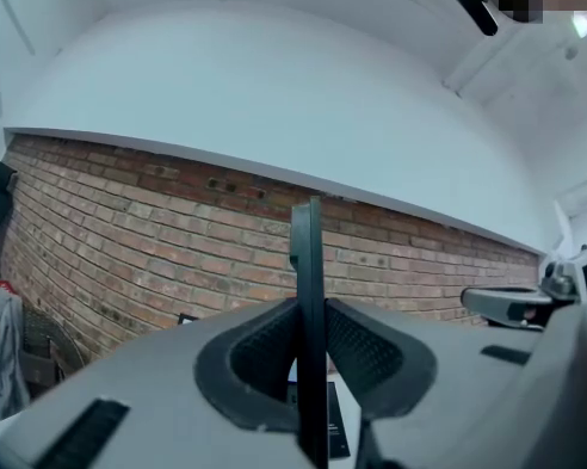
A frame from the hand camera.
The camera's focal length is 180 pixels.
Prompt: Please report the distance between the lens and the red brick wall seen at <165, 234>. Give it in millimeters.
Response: about 590 mm

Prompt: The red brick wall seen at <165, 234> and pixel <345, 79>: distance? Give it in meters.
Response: about 1.099 m

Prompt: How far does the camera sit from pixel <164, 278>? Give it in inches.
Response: about 22.2 in

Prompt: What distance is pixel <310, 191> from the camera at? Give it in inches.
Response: about 27.8 in

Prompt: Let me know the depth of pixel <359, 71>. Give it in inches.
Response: about 29.3 in

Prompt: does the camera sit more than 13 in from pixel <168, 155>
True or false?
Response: true

